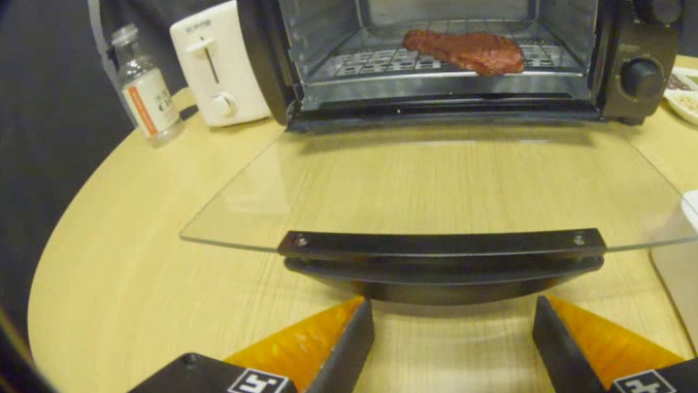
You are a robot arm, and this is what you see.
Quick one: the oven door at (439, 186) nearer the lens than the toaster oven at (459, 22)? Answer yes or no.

Yes.

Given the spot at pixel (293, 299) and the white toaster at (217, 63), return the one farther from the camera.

white toaster at (217, 63)

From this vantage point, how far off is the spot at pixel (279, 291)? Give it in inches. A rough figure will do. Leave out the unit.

7

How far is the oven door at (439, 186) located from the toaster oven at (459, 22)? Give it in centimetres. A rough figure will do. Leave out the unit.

30

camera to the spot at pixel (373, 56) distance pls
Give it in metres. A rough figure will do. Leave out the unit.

0.33

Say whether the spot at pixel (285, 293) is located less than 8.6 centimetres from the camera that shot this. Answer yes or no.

No.

